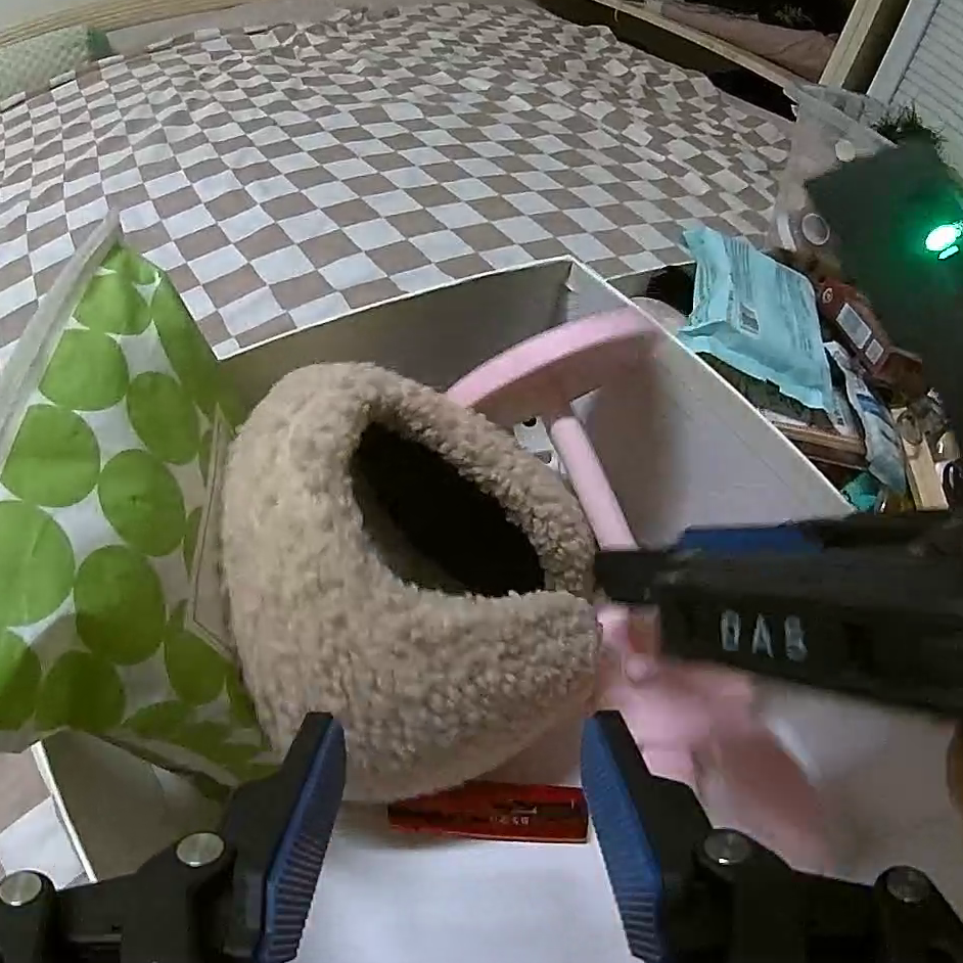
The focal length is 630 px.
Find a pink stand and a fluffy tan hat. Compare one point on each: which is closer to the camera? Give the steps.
Pink stand: pixel (567, 358), depth ≈ 21.7 cm
Fluffy tan hat: pixel (380, 603), depth ≈ 14.5 cm
Depths: 14.5 < 21.7
Closer to the camera: fluffy tan hat
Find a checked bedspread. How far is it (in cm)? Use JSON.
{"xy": [364, 133], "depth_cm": 51.9}
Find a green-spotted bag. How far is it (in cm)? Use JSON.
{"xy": [64, 524], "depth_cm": 11.0}
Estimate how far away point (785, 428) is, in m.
0.322
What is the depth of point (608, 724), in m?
0.109
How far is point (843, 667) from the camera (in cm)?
8.0
